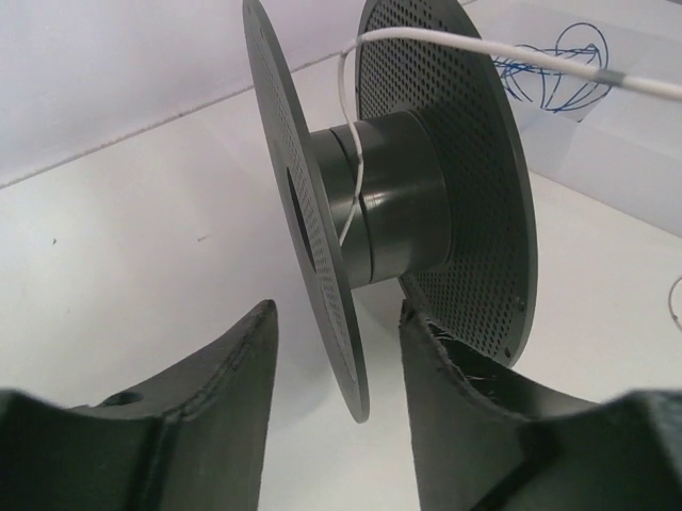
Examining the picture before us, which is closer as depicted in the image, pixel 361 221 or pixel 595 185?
pixel 361 221

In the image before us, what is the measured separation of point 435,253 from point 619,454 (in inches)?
5.84

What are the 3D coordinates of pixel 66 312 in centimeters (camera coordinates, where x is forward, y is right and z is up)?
(32.6, -19.6, -4.1)

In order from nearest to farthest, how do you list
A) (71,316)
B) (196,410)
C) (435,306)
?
(196,410) < (435,306) < (71,316)

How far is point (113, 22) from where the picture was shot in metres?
0.42

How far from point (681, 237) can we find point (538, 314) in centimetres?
13.6

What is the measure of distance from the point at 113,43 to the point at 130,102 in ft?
0.20

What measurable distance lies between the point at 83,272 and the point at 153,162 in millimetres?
132

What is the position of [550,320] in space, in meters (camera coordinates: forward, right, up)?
(0.296, 0.137, -0.043)

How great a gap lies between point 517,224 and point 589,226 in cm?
24.9

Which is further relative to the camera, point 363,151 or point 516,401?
point 363,151

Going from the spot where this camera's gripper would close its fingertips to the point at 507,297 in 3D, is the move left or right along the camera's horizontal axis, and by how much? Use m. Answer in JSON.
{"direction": "right", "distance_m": 0.057}

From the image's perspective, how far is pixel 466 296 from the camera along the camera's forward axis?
0.18 meters

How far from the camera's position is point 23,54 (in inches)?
15.54

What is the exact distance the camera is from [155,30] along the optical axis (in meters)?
0.44

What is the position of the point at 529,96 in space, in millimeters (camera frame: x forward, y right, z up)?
(449, 186, 157)

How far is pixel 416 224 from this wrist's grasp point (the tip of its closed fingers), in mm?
46

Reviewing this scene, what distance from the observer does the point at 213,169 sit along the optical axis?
41.9cm

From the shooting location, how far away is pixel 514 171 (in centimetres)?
13.4

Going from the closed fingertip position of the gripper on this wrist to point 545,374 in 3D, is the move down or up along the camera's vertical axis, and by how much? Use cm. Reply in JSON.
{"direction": "down", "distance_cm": 5.3}

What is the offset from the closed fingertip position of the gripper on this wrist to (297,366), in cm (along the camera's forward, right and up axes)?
(13.8, -2.6, -5.2)

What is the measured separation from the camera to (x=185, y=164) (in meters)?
0.43

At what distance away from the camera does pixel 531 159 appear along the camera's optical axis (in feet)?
1.26

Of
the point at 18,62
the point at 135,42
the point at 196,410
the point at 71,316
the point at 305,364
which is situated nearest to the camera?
the point at 196,410

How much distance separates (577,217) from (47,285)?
0.41m

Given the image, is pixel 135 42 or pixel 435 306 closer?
pixel 435 306

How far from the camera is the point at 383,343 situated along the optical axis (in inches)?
11.56
